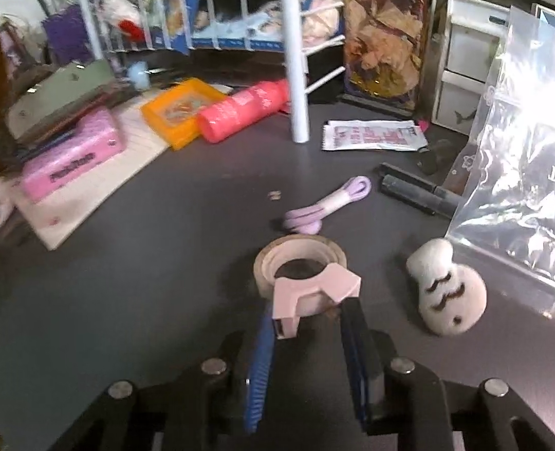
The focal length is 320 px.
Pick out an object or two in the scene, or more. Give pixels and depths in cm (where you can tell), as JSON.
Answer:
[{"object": "coiled purple cable", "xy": [326, 206]}, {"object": "pink box", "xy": [71, 160], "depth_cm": 24.7}, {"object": "white wire shelf post", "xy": [290, 5]}, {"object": "white plush", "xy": [450, 294], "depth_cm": 12.4}, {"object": "pink dispenser", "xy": [290, 293], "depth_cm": 12.1}, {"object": "dark desk", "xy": [165, 288], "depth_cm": 17.4}]

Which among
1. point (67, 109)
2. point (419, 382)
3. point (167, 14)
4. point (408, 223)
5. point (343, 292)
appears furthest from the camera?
point (67, 109)

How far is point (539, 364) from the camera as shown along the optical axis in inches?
4.20

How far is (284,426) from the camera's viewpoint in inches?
4.60

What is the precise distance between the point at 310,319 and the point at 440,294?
6.4cm

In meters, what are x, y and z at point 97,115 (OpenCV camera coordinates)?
(-0.188, -0.111, 0.273)

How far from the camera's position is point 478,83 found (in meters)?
0.20

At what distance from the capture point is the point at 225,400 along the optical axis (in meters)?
0.07

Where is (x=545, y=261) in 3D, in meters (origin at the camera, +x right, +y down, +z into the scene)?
(0.145, 0.020, 0.124)

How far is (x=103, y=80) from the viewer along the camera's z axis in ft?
1.19

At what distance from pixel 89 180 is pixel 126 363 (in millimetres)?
186

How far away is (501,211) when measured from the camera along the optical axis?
136 mm

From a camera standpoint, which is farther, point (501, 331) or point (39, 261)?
point (39, 261)

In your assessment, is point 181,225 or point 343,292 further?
point 181,225

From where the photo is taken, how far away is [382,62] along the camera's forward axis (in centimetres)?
24.6

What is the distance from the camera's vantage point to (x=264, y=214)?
202 millimetres

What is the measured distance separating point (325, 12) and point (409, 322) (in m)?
0.24

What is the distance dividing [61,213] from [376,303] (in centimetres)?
25.8
